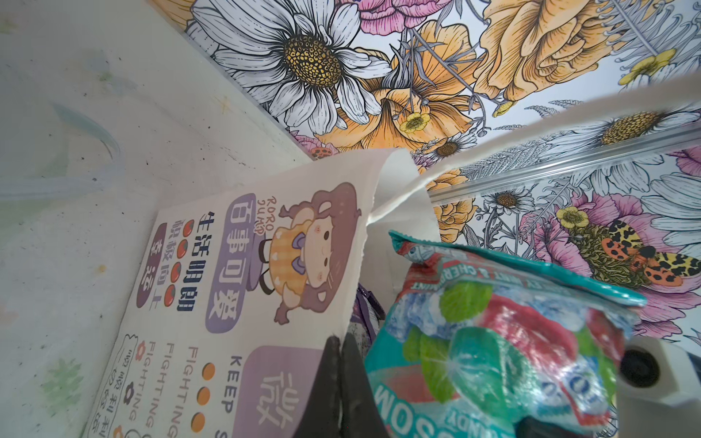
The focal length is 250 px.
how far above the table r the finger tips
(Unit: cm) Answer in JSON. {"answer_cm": 25}
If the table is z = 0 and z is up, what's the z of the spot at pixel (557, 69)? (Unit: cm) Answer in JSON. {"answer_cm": 50}
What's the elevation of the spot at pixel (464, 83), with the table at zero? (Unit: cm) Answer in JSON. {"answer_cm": 35}
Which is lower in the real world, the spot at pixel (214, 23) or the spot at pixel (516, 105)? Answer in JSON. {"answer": "spot at pixel (214, 23)"}
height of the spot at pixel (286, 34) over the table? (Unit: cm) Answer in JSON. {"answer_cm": 11}
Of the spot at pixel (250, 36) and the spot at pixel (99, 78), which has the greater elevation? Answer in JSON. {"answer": "spot at pixel (250, 36)"}
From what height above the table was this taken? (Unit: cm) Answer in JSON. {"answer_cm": 30}
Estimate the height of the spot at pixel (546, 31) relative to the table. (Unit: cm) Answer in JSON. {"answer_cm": 47}
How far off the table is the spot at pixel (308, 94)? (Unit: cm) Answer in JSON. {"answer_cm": 8}
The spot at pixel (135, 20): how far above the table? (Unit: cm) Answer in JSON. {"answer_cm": 0}
